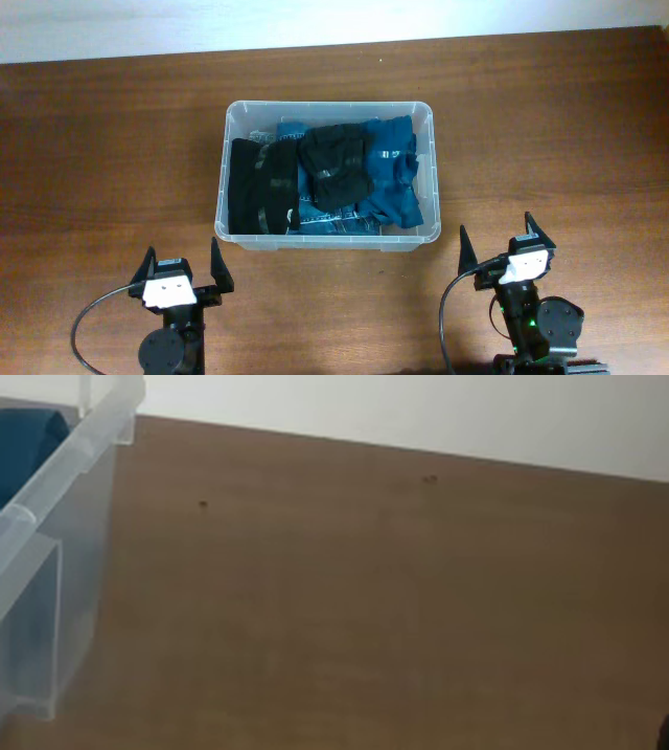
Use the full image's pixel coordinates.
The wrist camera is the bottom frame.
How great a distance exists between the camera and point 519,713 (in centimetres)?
39.7

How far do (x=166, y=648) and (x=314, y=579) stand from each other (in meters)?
0.110

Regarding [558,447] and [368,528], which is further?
[558,447]

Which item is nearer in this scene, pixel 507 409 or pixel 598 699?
pixel 598 699

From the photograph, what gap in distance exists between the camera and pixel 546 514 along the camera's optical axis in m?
0.585

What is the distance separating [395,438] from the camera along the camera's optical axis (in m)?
0.643

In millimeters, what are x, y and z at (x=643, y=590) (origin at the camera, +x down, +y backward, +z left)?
(16, -517, -189)

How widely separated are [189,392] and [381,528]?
0.206 meters

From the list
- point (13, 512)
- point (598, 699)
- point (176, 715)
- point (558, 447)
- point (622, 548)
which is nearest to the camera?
point (13, 512)

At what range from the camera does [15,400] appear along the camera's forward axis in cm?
33.2

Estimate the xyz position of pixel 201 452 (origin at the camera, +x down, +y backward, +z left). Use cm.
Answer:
(-8.4, -58.1, 10.2)

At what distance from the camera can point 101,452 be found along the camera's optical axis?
0.266 meters

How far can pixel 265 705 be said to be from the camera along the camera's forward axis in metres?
0.367

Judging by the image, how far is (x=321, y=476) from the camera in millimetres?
578

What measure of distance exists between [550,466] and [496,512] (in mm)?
112

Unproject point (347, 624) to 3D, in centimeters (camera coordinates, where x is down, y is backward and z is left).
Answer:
(3.3, -43.3, -0.6)

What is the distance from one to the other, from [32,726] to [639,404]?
0.519 metres

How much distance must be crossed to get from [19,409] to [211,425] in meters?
0.313

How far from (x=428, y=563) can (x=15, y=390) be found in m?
0.275

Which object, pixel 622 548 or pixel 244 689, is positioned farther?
pixel 622 548

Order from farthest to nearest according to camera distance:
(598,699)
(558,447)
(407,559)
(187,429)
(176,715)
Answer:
(558,447) > (187,429) > (407,559) > (598,699) > (176,715)

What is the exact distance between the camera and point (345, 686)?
15.32 inches

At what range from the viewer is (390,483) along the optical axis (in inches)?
23.03
